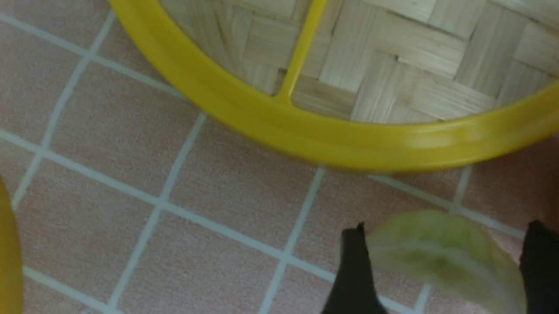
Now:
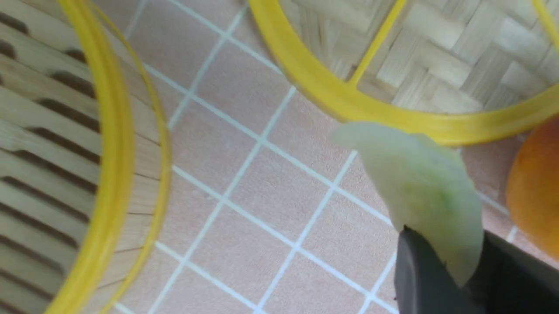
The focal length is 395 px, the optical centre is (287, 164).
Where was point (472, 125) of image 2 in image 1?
[482, 132]
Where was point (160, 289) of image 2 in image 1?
out of view
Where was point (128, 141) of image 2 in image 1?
out of view
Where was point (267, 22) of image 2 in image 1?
[136, 21]
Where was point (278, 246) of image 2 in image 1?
out of view
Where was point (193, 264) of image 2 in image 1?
out of view
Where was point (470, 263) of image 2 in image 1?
on the gripper
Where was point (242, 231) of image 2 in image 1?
out of view
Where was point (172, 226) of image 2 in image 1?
out of view
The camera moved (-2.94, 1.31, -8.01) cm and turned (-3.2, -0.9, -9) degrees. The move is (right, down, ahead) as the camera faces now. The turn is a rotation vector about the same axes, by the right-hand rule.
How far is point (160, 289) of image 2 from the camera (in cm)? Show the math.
Same point in image 1: out of view, so can't triangulate
Depth by eye ≈ 21.7 cm
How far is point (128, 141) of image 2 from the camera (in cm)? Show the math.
Same point in image 1: out of view, so can't triangulate
Depth by eye ≈ 15.3 cm
